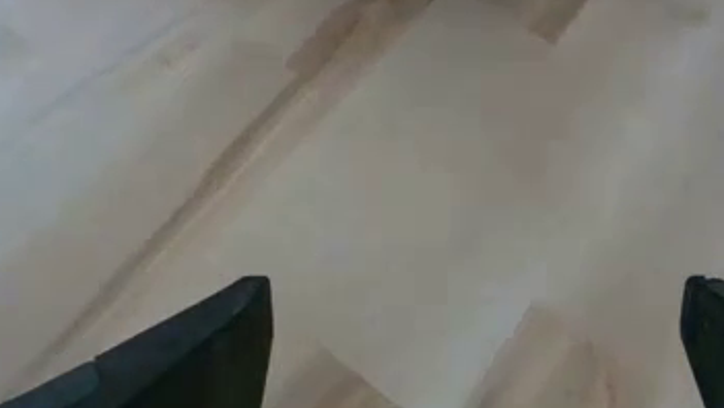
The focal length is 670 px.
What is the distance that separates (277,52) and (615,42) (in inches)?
4.66

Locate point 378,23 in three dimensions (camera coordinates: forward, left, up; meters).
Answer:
(0.232, -0.006, 0.063)

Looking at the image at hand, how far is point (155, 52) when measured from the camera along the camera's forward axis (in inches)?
8.99

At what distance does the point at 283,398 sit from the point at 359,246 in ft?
0.159

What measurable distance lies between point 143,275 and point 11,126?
0.068 meters

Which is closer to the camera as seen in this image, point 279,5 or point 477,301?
point 477,301

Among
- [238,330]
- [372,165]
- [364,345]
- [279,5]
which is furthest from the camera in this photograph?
[279,5]

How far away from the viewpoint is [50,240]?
20.5cm

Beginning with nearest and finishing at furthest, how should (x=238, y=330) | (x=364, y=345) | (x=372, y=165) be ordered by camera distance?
(x=238, y=330)
(x=364, y=345)
(x=372, y=165)

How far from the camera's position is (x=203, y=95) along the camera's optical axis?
0.729ft

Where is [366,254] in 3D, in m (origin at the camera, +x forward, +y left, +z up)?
(0.202, -0.002, -0.015)

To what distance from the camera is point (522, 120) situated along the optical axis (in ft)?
0.714

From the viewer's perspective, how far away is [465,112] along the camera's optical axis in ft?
0.718

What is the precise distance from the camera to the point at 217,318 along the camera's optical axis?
3.54 inches

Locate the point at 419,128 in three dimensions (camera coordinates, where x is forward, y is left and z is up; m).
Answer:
(0.217, -0.019, 0.025)

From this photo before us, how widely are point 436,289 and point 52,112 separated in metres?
0.134

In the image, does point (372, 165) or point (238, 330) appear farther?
point (372, 165)

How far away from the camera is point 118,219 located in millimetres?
207

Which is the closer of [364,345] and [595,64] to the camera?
[364,345]

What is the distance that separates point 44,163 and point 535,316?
15.7cm

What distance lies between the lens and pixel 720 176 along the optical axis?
0.209 m

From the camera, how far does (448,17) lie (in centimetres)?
23.3
